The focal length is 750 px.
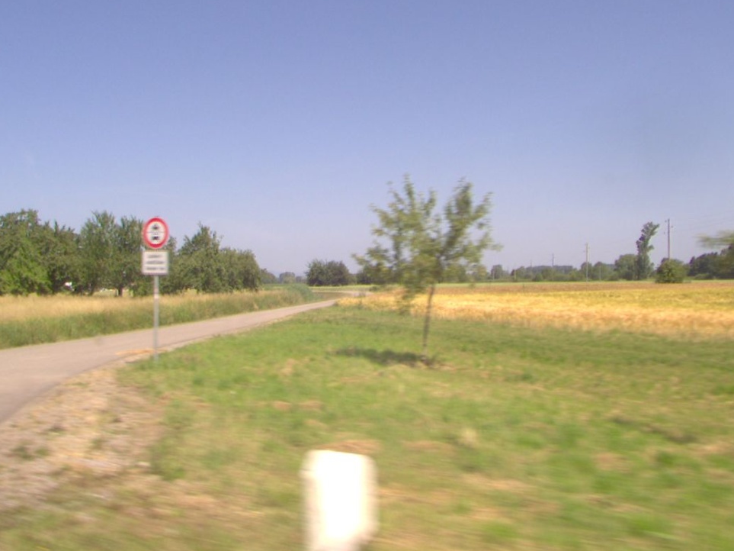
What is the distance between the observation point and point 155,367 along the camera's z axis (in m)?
14.0

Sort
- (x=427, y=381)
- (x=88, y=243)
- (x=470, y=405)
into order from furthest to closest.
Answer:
(x=88, y=243)
(x=427, y=381)
(x=470, y=405)

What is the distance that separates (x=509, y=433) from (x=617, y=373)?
382 inches

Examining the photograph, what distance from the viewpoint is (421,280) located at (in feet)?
58.9

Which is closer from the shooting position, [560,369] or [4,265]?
[560,369]

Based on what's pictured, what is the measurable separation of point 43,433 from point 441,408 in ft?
18.7

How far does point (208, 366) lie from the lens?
48.6 ft

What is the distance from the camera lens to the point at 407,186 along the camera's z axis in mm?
18813

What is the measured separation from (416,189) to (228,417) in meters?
10.9

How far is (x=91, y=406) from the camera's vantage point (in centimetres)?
1008

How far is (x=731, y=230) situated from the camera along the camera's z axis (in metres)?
10.3

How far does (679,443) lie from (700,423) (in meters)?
2.33

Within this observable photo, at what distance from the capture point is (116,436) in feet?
26.6

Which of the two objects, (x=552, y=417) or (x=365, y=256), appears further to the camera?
(x=365, y=256)

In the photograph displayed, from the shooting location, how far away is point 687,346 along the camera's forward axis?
22.6m

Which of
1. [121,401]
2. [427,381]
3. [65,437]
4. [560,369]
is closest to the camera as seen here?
[65,437]

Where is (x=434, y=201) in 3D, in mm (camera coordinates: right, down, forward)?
(1676, -1789, 18849)

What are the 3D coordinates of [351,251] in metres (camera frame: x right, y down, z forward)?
(-0.38, -0.54, 17.82)

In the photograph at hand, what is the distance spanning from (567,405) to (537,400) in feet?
1.85

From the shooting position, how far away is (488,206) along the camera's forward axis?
1760cm

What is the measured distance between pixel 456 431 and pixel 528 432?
121 centimetres

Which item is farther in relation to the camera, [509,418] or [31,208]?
[31,208]

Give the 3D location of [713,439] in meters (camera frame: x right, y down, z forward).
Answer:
(4.89, 2.22, 10.78)
